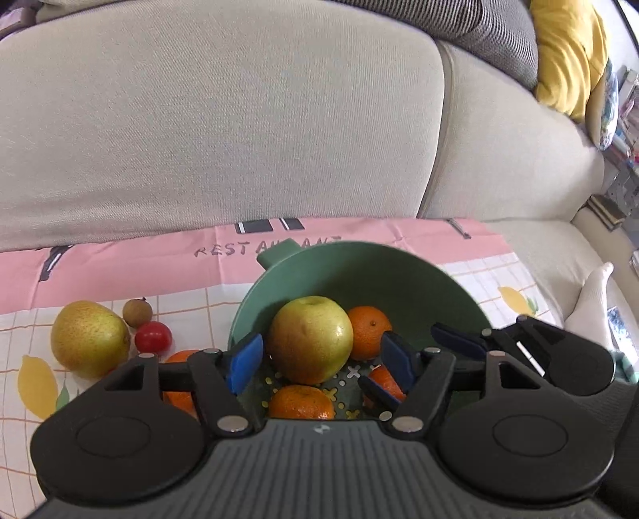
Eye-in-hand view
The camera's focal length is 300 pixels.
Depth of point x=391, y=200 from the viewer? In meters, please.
0.428
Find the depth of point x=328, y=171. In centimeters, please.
36.4
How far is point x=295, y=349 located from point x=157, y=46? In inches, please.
12.9
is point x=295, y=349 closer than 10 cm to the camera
no
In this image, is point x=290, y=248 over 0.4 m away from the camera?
no
